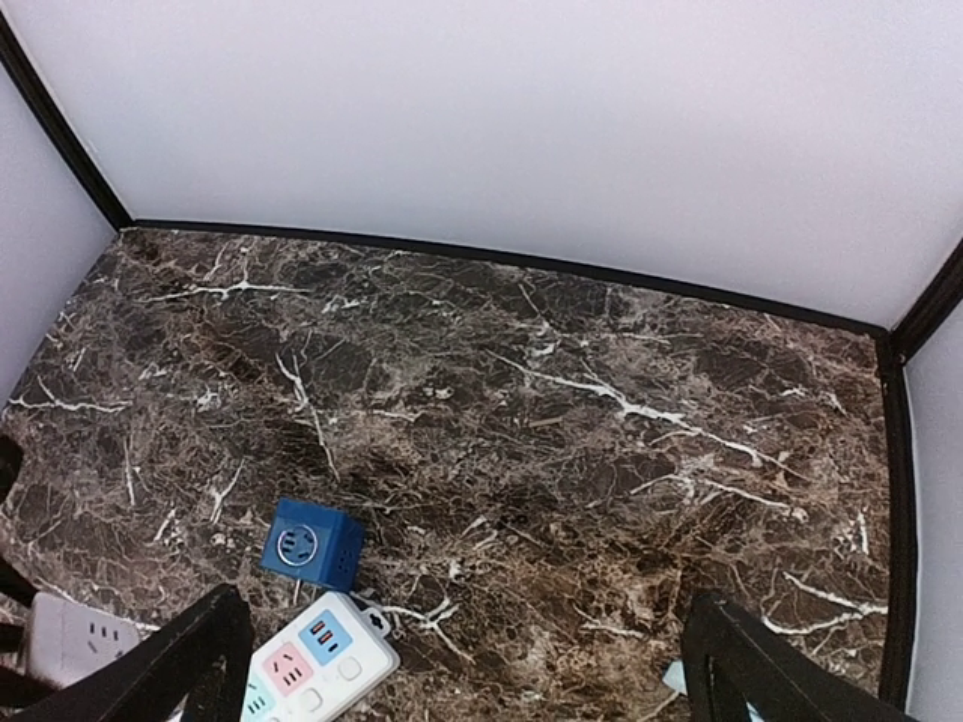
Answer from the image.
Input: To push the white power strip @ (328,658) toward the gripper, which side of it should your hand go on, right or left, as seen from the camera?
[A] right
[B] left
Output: B
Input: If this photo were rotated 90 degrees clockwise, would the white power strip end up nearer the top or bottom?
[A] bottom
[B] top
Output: B
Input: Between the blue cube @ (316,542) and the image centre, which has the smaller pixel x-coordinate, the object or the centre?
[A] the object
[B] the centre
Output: A
